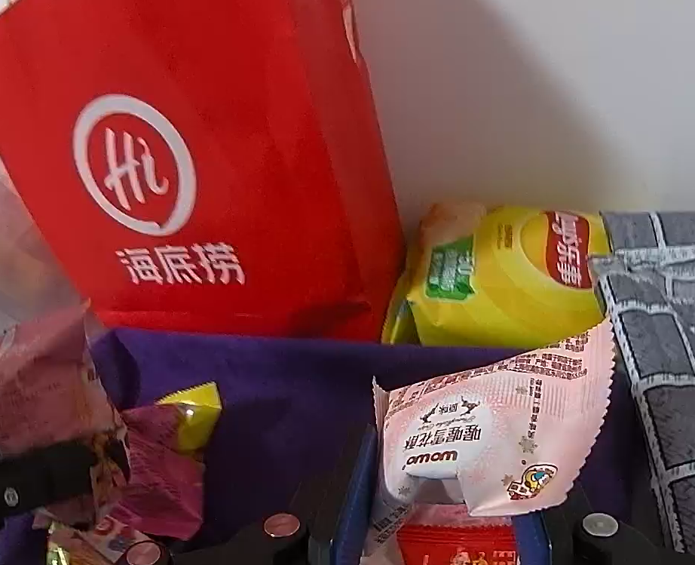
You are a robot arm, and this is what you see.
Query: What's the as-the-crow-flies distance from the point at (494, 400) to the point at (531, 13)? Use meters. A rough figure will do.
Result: 0.25
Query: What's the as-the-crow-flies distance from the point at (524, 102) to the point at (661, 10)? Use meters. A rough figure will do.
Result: 0.12
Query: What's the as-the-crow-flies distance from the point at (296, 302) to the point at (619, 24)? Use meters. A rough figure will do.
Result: 0.26
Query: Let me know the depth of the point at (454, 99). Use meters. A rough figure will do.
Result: 0.29
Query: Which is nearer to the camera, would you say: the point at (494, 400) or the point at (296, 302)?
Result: point at (494, 400)
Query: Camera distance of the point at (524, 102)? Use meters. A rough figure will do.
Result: 0.28
